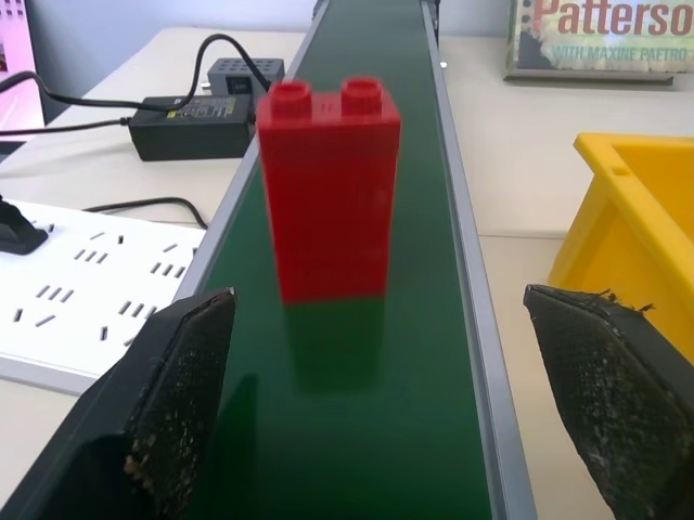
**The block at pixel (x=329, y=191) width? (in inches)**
1.2 in

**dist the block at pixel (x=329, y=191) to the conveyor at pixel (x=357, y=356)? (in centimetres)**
4.3 cm

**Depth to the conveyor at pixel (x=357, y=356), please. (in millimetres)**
111 mm

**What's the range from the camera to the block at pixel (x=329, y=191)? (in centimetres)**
10.0 cm

